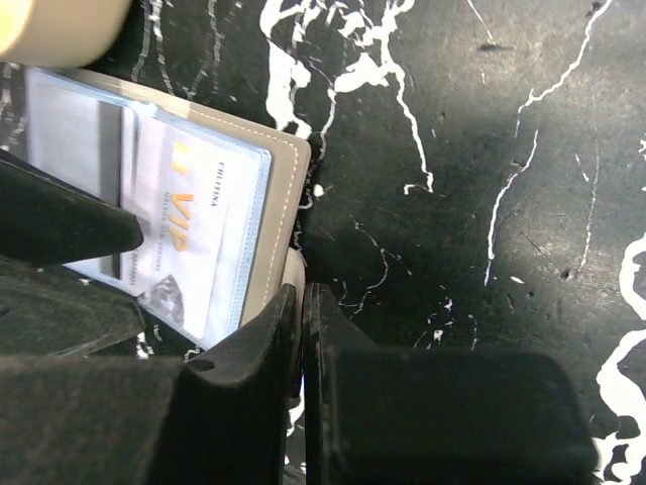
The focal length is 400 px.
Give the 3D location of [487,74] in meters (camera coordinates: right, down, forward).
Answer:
(0.051, -0.054, 0.124)

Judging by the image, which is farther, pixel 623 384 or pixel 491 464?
pixel 623 384

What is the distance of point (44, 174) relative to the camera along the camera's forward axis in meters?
0.150

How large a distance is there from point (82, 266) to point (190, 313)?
0.231ft

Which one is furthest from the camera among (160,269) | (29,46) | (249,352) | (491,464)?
(160,269)

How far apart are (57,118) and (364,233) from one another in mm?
153

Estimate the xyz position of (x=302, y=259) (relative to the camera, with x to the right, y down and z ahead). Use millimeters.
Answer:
(-9, 5, 163)

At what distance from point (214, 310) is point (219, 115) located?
0.270ft

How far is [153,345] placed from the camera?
21.9 centimetres

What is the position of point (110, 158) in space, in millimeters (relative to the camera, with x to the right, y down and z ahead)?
(-93, -39, 173)

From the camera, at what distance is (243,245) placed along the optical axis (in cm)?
16.1

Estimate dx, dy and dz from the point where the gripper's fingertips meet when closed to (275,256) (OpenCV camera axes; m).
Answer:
(-0.011, -0.013, 0.009)

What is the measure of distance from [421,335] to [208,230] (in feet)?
0.316

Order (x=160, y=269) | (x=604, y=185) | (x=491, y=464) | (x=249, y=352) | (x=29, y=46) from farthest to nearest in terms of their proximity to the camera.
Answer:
(x=160, y=269) → (x=29, y=46) → (x=604, y=185) → (x=249, y=352) → (x=491, y=464)

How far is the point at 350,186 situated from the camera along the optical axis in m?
0.151

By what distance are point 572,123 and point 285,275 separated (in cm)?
11.0

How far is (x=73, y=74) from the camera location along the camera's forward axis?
0.585ft

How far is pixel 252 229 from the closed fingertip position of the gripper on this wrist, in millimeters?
32

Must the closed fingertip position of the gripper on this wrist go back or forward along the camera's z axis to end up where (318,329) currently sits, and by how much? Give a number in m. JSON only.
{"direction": "back", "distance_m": 0.054}

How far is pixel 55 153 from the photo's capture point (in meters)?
0.188

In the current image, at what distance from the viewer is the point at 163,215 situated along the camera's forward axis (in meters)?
0.171

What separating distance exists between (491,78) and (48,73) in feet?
0.627

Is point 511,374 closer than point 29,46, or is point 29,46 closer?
point 511,374

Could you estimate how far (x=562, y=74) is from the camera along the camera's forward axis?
11.7cm

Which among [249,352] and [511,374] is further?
[249,352]

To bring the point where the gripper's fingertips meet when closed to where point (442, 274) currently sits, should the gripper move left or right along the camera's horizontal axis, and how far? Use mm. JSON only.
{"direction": "right", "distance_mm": 52}

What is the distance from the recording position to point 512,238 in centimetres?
13.4
